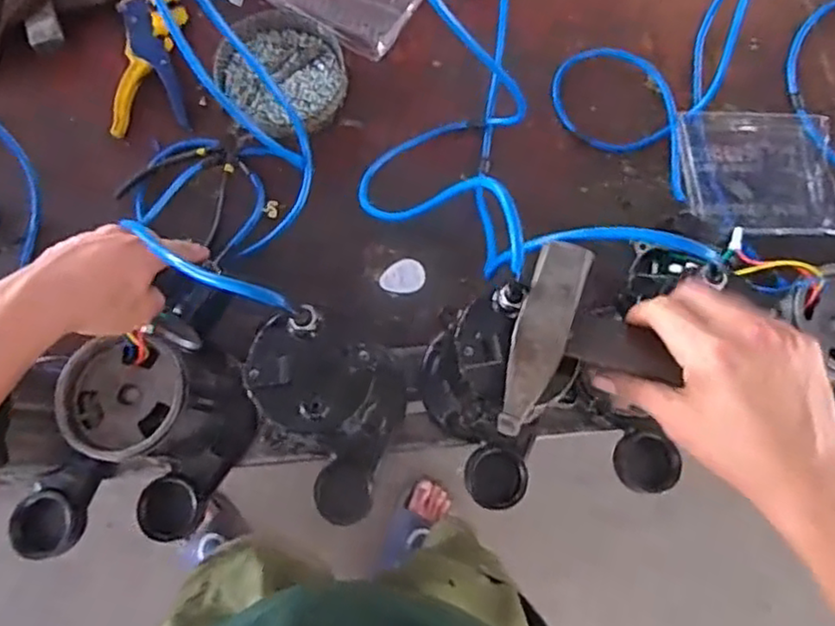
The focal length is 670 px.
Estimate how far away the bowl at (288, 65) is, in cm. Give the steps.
Opposite edges: (213, 76), (348, 76)
Actual size ≈ 15.0 cm
Size in pixels = 348 - 213 = 135 px
Depth = focal length × actual size / size in pixels = 670 × 15.0 / 135 = 74.4 cm
